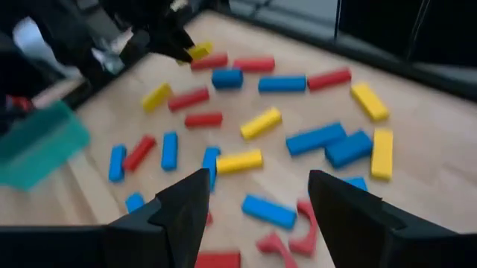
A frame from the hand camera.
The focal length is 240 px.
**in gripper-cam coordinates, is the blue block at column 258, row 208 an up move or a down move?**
down

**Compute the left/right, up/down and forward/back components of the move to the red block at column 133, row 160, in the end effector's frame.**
left 21.5 centimeters; down 15.0 centimeters; forward 31.7 centimeters

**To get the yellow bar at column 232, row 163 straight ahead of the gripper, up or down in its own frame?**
down

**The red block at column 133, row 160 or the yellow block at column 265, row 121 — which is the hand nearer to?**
the yellow block

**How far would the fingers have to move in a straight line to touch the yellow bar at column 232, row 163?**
28.9 centimeters

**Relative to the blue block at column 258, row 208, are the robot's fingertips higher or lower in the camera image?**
higher

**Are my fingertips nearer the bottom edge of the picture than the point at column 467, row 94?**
yes

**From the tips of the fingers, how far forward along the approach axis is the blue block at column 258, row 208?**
19.1 centimeters

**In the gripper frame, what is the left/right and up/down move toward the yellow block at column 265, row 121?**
right 3.4 centimeters; down 7.1 centimeters

